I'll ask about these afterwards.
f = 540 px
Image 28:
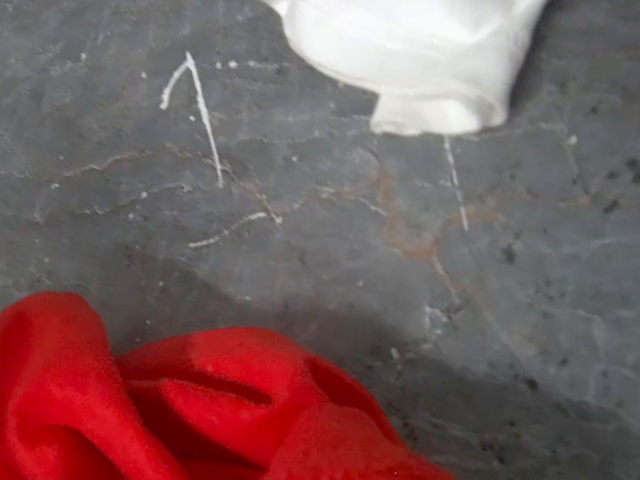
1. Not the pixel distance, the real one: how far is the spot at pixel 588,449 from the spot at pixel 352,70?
117 mm
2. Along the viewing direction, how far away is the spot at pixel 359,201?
173 mm
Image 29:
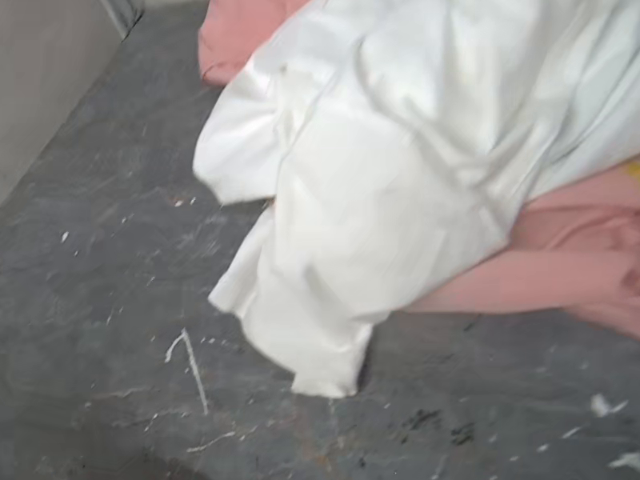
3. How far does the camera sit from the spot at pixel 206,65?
504 mm
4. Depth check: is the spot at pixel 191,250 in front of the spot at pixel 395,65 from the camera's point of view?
no
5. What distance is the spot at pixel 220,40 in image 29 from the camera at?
498 mm
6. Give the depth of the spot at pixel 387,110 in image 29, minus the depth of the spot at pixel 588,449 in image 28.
138 mm
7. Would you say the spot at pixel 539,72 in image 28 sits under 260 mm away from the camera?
yes
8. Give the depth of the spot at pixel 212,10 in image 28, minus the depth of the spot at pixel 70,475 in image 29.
-82 mm
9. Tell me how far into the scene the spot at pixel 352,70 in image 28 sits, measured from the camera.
180 mm
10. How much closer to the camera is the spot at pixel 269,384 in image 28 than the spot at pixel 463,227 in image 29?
139 mm
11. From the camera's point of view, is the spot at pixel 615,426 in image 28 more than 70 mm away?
yes
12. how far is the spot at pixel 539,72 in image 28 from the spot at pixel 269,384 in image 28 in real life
108 mm
